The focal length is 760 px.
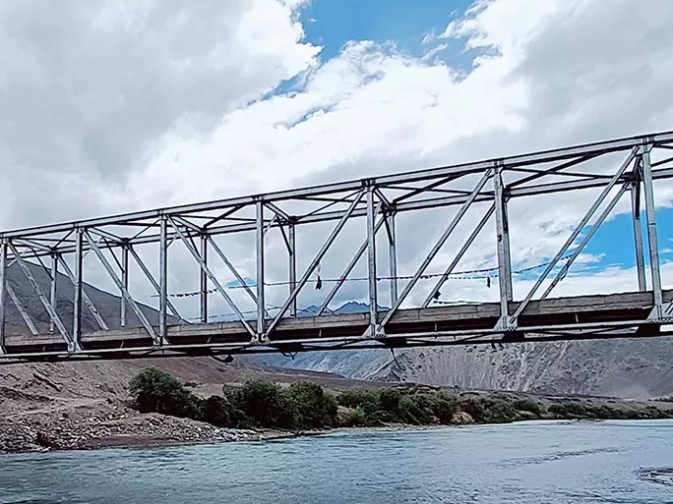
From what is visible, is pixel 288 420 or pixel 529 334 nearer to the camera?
pixel 529 334

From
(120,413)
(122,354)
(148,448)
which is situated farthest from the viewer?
(120,413)

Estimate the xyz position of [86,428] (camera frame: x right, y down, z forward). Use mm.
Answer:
(-16682, 11801, 47817)

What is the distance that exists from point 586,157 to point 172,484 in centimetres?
1633

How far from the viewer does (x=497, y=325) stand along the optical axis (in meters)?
23.6

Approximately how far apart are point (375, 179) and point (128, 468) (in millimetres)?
15702

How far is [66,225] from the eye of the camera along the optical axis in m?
34.2

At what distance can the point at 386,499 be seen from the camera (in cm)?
2121

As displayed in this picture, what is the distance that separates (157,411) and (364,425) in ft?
91.0

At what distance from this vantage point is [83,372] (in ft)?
225

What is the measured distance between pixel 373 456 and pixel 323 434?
25.1 metres

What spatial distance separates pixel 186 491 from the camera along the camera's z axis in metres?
22.2

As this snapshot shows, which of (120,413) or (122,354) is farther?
(120,413)

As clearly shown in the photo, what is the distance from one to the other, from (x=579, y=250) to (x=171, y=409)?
42823 mm

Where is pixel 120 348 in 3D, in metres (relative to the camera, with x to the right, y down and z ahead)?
(-9.20, 4.11, 30.94)

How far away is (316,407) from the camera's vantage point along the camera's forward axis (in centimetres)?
7186

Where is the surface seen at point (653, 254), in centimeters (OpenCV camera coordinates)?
(850, 17, 2236)

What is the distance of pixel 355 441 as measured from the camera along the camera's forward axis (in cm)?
5489

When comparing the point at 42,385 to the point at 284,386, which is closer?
the point at 42,385

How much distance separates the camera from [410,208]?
27.6m

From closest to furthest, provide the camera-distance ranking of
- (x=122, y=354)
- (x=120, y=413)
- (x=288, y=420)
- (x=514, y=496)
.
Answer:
(x=514, y=496) < (x=122, y=354) < (x=120, y=413) < (x=288, y=420)

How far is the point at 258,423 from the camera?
65807mm

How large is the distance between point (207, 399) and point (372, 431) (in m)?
18.0
